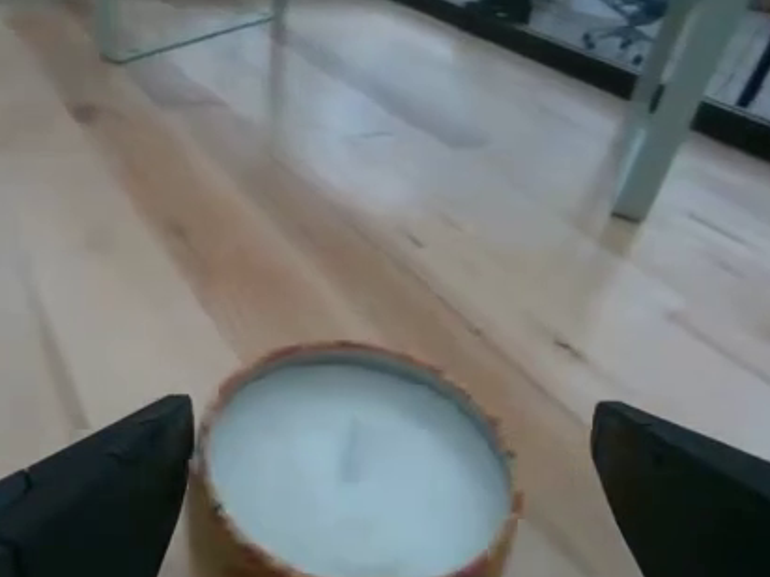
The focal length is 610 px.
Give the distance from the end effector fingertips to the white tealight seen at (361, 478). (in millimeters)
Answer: Distance is 12 millimeters.
